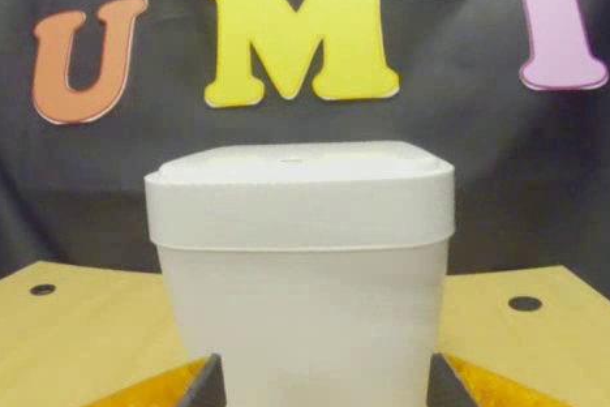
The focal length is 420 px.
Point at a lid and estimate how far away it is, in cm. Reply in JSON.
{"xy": [274, 197], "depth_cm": 22.9}
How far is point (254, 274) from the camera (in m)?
0.240
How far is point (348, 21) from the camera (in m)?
0.678
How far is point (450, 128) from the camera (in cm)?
67.1
